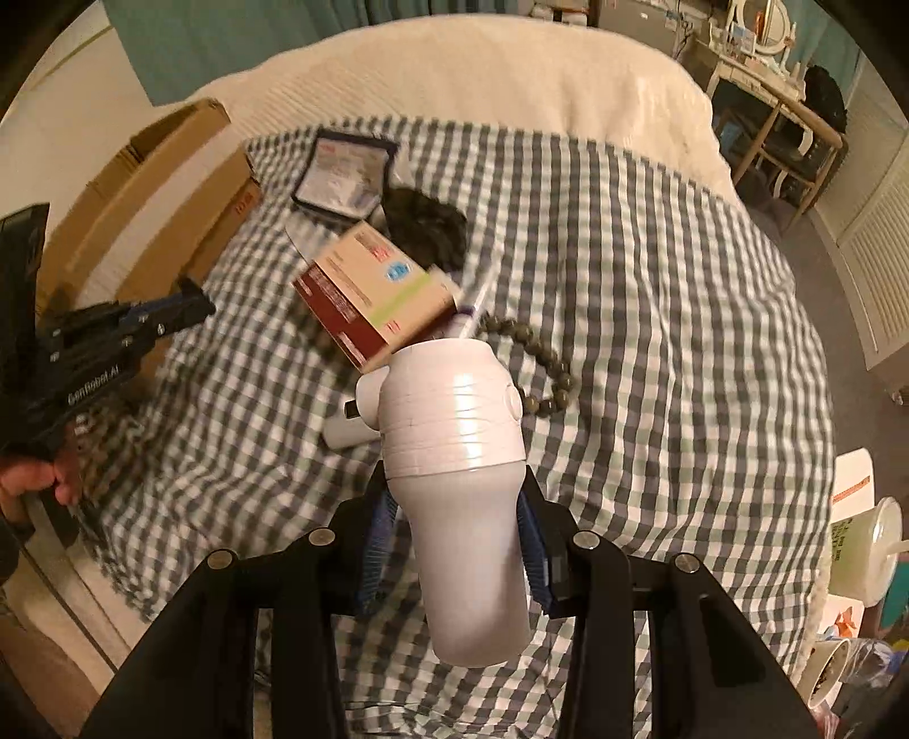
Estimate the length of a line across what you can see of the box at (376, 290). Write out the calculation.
Physical size ≈ 6.8 cm
Opposite edges: (326, 328), (415, 262)
Size in pixels = √((415 − 326)² + (328 − 262)²) = 111 px
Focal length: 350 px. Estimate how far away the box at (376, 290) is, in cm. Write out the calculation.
Depth = focal length × physical size ÷ size in pixels = 350 × 6.8 ÷ 111 = 21.4 cm
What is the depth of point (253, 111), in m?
0.352
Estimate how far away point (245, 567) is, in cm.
6.5
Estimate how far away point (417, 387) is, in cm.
8.9
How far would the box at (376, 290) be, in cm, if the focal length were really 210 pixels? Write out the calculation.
Depth = focal length × physical size ÷ size in pixels = 210 × 6.8 ÷ 111 = 12.9 cm
